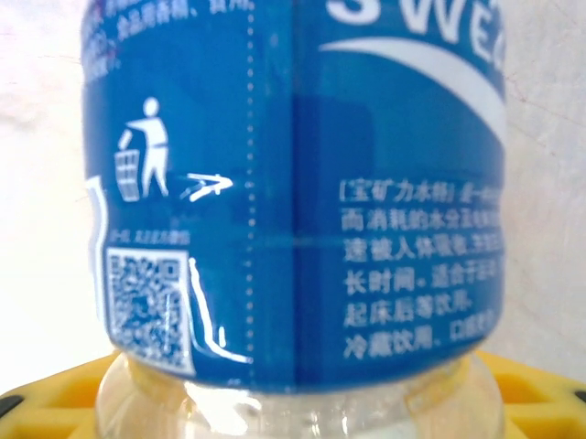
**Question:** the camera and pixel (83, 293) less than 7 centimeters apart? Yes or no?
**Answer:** No.

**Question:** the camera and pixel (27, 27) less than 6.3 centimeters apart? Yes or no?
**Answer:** No.

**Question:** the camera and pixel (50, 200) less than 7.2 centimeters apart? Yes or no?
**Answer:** No.

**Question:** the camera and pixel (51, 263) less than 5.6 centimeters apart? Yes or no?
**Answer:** No.

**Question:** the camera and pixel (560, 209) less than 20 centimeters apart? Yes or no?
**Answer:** Yes.

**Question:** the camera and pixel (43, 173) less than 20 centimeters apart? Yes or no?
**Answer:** Yes.

